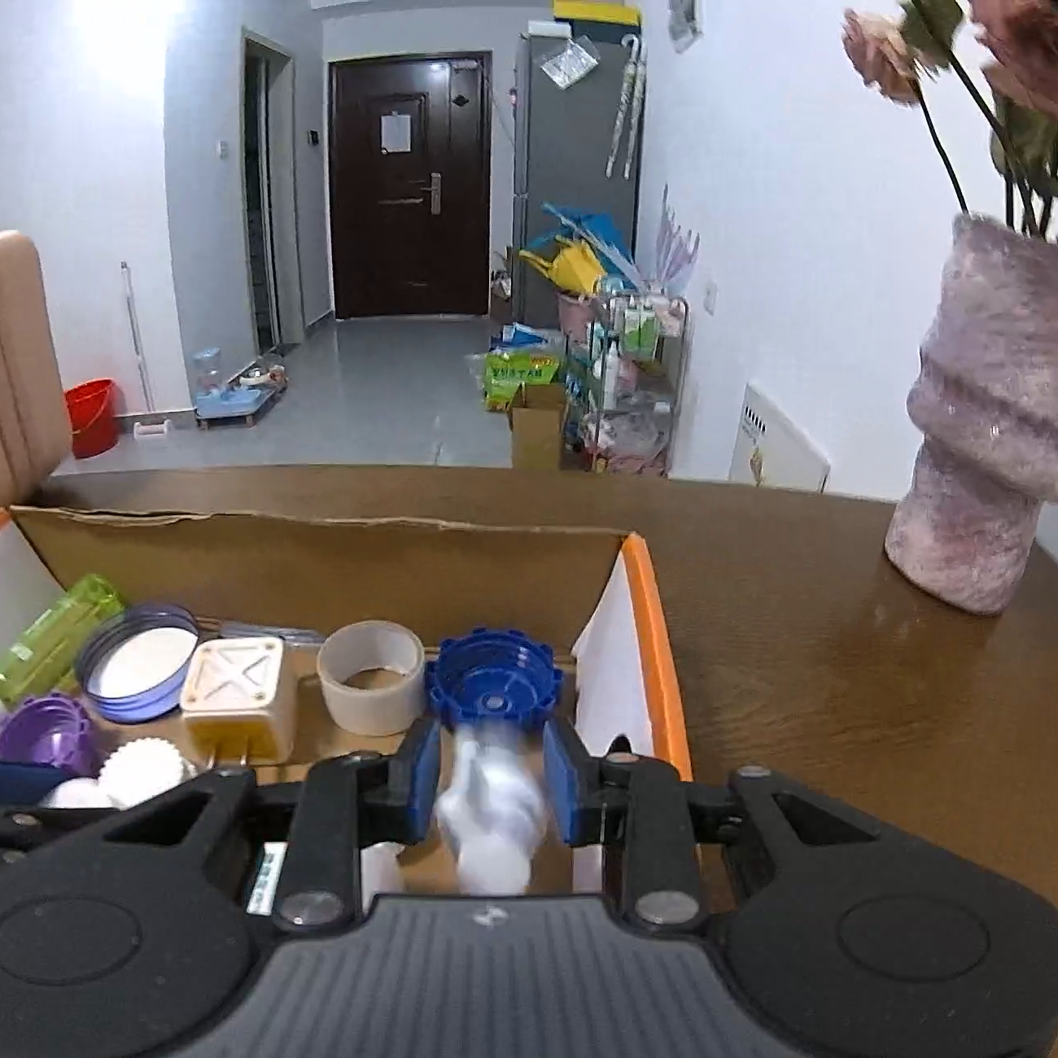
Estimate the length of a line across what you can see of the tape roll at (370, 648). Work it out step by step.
True span ≈ 4.7 cm
Opposite edges: (369, 621), (372, 736)
Span in pixels = √((372 − 369)² + (736 − 621)²) = 115 px
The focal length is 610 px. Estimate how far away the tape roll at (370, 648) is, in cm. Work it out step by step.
Depth = focal length × true span ÷ span in pixels = 610 × 4.7 ÷ 115 = 24.9 cm
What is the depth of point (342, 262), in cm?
391.8
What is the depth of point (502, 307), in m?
3.585
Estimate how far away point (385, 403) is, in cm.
269.7
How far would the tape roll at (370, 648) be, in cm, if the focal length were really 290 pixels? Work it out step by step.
Depth = focal length × true span ÷ span in pixels = 290 × 4.7 ÷ 115 = 11.9 cm
